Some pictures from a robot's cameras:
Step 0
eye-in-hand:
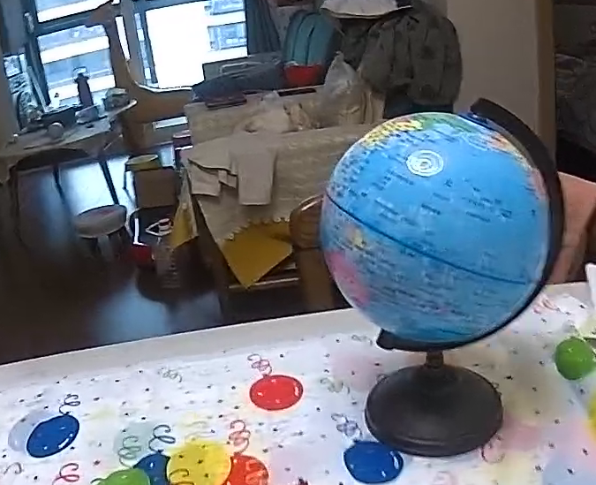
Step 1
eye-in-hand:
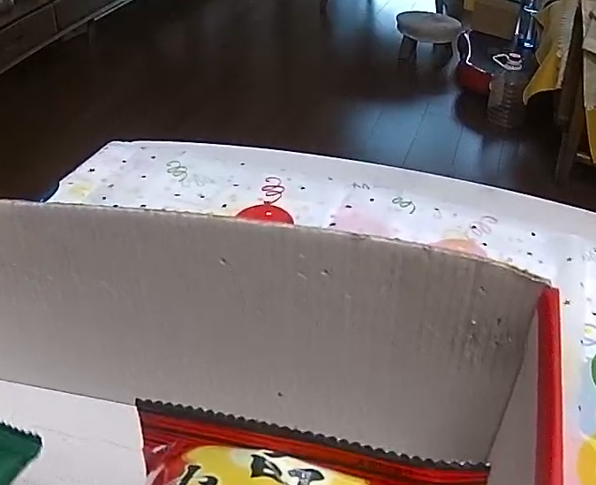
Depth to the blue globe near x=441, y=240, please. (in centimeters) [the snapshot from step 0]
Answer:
33cm
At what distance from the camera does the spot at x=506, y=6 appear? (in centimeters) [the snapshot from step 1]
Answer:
263cm
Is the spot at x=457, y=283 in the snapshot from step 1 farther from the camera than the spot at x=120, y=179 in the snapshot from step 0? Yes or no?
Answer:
No
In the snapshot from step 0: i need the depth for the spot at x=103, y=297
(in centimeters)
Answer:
248cm
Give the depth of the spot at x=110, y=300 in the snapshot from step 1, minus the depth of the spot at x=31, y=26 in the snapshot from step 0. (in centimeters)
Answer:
-425cm
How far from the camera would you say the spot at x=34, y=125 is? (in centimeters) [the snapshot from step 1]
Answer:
222cm
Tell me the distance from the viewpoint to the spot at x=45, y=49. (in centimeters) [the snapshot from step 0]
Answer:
459cm
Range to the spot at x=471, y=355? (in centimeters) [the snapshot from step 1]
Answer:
23cm
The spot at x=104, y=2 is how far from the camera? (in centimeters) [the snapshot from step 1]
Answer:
285cm
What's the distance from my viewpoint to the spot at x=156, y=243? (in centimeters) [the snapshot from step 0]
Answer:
242cm
